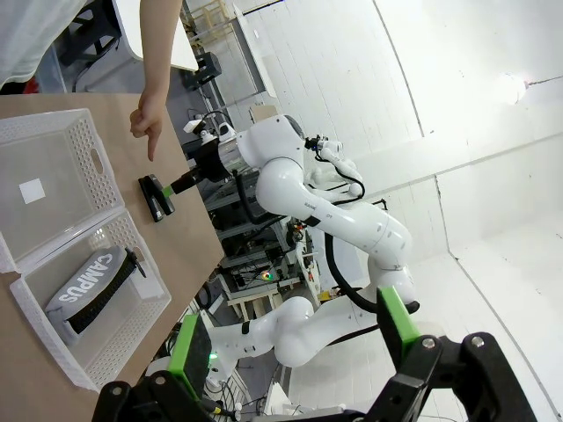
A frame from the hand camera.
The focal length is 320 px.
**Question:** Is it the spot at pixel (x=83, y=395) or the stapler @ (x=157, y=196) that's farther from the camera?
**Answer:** The stapler @ (x=157, y=196)

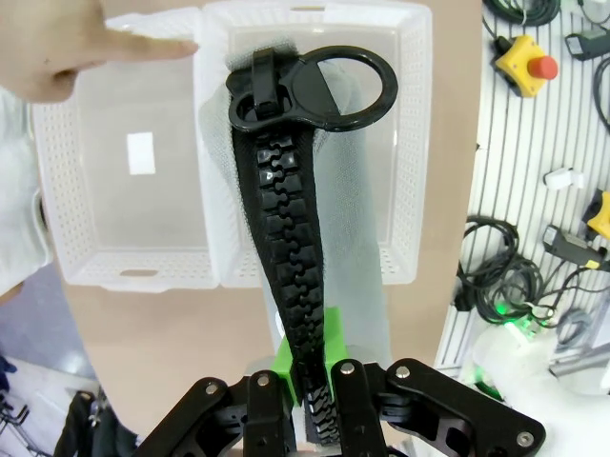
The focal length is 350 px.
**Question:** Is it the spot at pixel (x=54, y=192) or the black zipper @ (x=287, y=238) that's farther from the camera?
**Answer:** The spot at pixel (x=54, y=192)

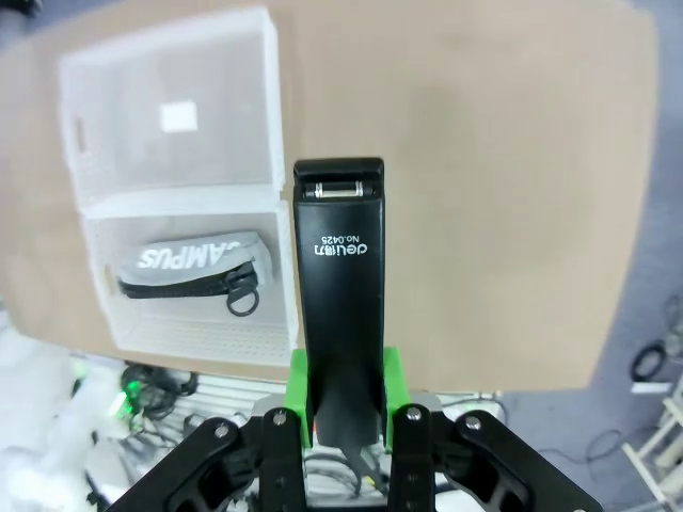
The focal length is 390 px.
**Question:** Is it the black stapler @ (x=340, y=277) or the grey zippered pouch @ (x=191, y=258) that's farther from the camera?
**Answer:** The grey zippered pouch

